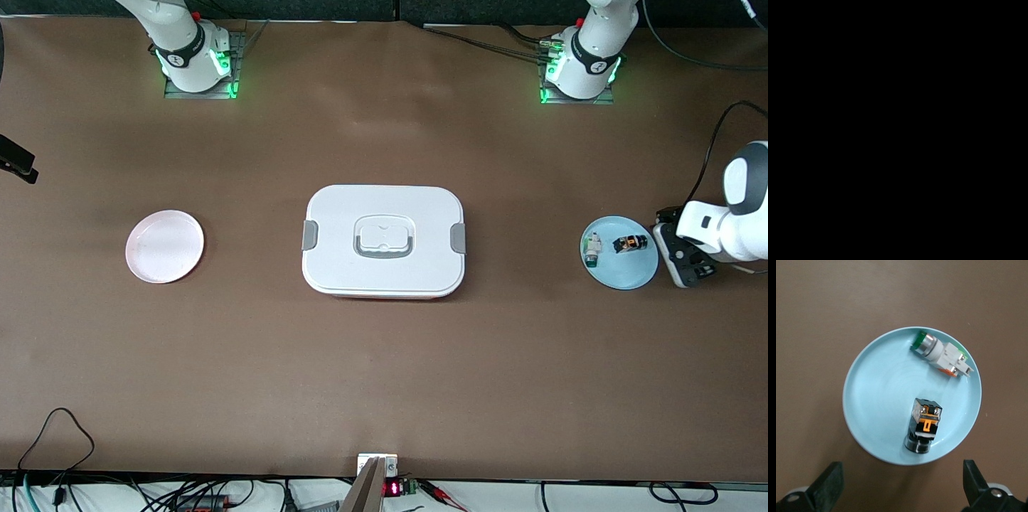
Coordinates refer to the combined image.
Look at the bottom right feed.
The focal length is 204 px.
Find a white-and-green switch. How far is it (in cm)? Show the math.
Position in the image: (941, 354)
Edge pixels: (915, 340), (972, 371)
Apparent span = √((972 − 915)² + (371 − 340)²) = 65 px
True span ≈ 8.3 cm
Depth = focal length × true span ÷ apparent span = 204 × 8.3 ÷ 65 = 26.0 cm
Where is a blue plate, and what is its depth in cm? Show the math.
Position in the image: (879, 396)
Edge pixels: (842, 396), (981, 396)
Apparent span = 981 − 842 = 139 px
True span ≈ 18.6 cm
Depth = focal length × true span ÷ apparent span = 204 × 18.6 ÷ 139 = 27.3 cm
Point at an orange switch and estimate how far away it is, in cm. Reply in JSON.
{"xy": [925, 425], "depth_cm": 25.2}
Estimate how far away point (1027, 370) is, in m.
0.319
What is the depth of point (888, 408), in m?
0.273
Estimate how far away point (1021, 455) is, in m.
0.348
